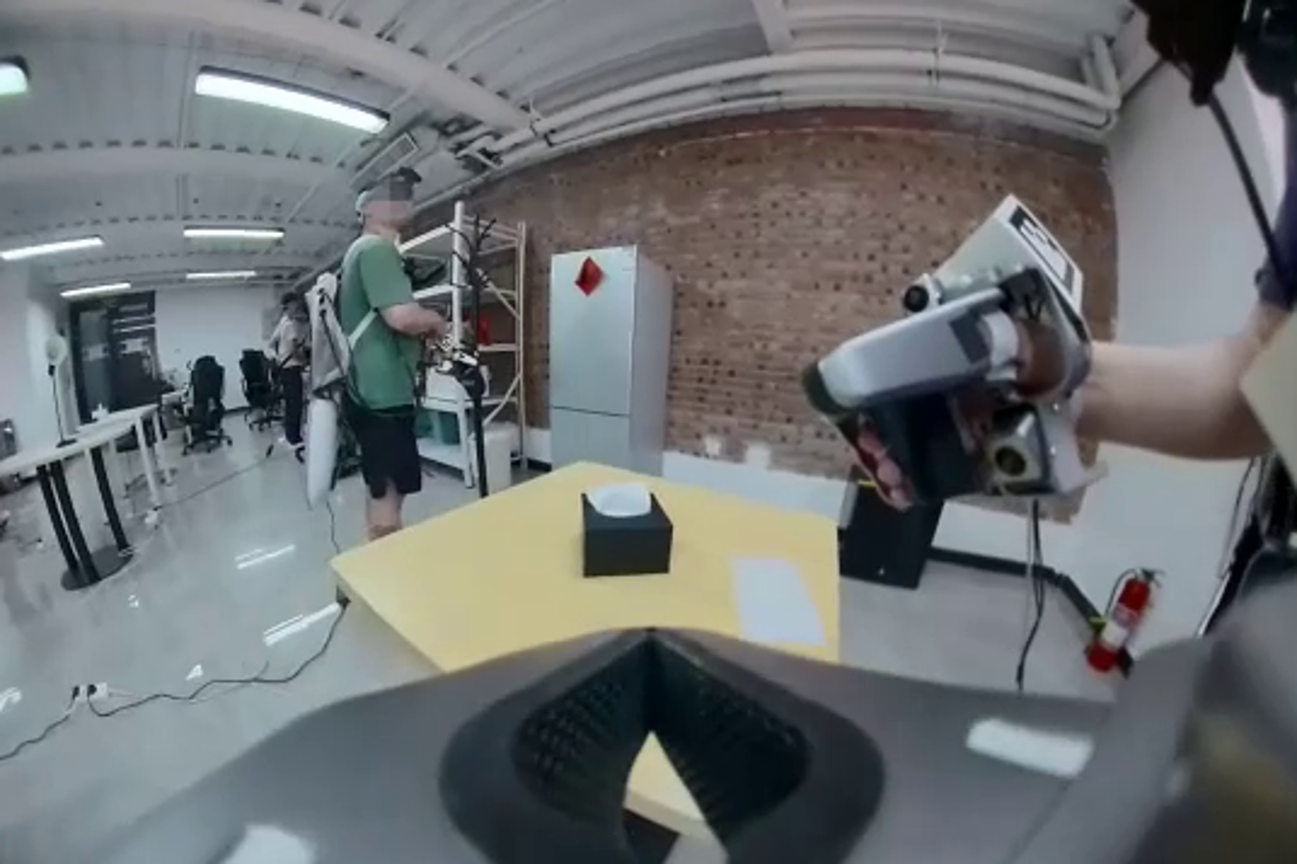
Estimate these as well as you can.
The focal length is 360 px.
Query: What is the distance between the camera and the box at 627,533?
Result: It's roughly 43.9 cm from the lens.
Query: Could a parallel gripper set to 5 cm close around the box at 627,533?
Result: no
